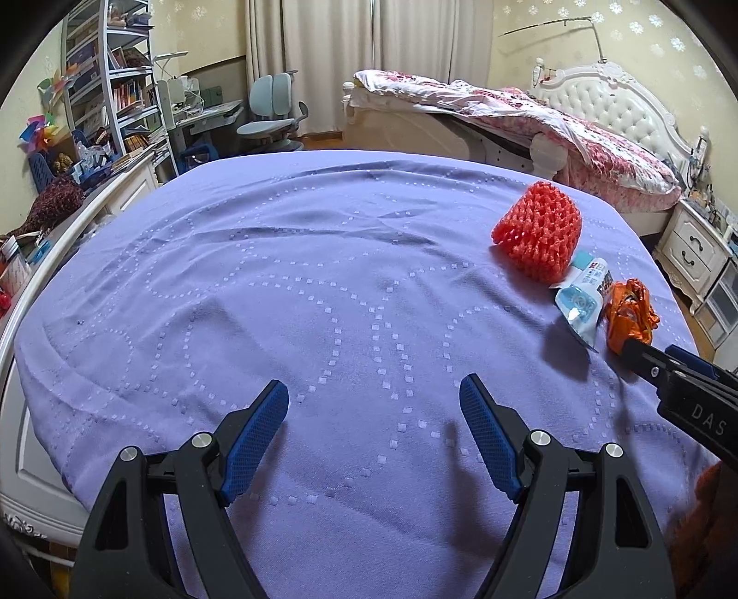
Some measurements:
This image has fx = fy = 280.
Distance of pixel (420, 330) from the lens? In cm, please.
About 15.8 centimetres from the camera.

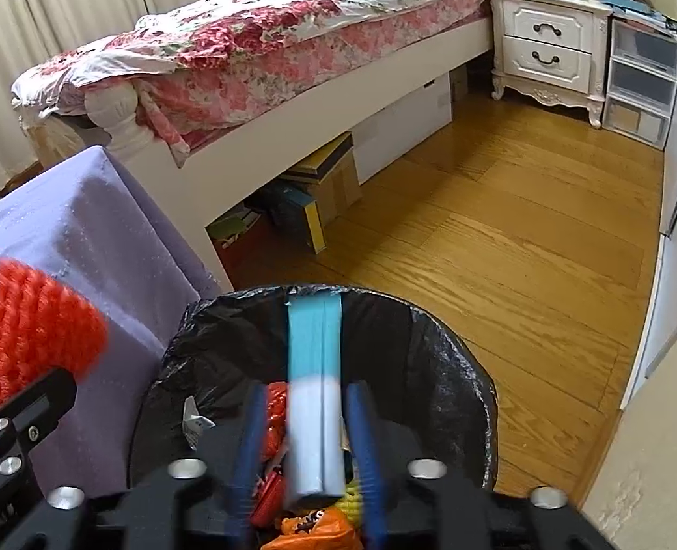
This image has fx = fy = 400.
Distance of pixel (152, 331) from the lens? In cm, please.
About 36.0 centimetres from the camera.

